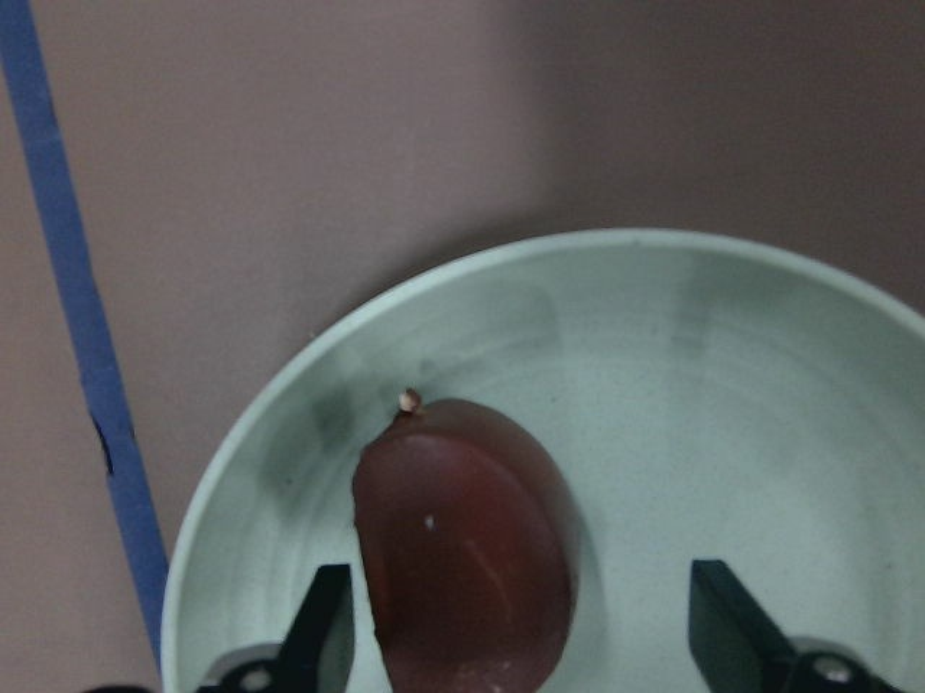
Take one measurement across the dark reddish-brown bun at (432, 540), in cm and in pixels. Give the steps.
Real size ≈ 4.1 cm
Endpoints: (359, 540), (565, 540)
Apparent size = 565 − 359 = 206 px
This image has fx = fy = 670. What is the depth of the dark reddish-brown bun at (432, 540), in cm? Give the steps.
Distance = focal length × real size ÷ apparent size = 670 × 4.1 ÷ 206 = 13.3 cm
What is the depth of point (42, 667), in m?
0.178
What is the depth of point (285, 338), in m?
0.159
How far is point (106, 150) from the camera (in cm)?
15.3
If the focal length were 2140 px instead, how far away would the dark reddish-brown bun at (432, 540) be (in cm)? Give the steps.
Distance = focal length × real size ÷ apparent size = 2140 × 4.1 ÷ 206 = 42.6 cm
